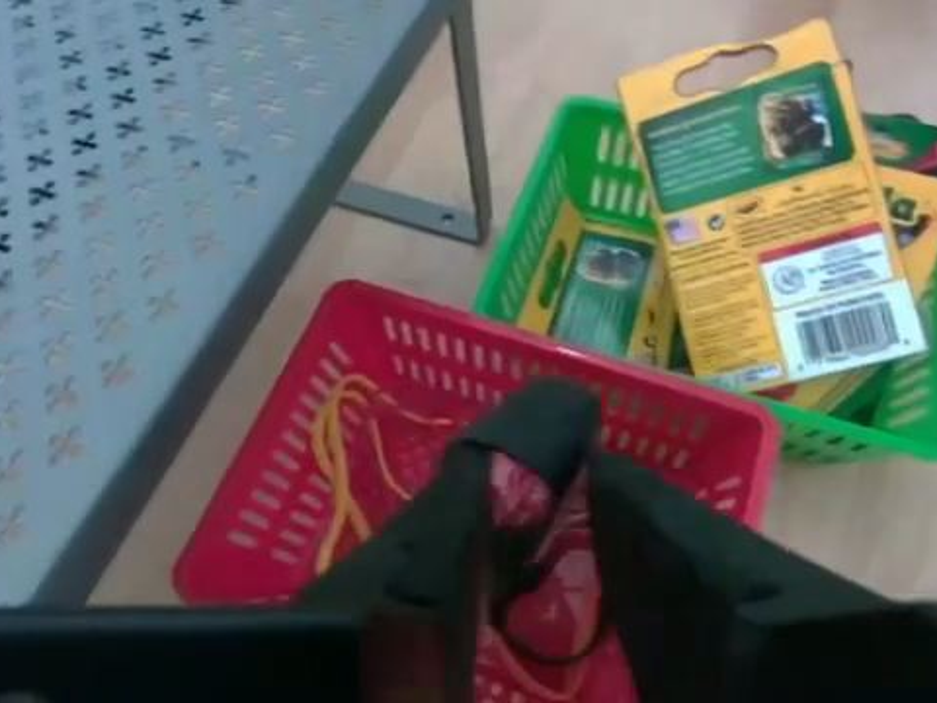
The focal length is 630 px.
- remaining TCP advance to the green tray at column 916, row 399 (millimetres): 85
- TCP delta to the red tray at column 274, row 487 (millimetres; positive means left and down and forward): [79, 56, 84]
- the green tray at column 916, row 399 L/R of the jaws: right
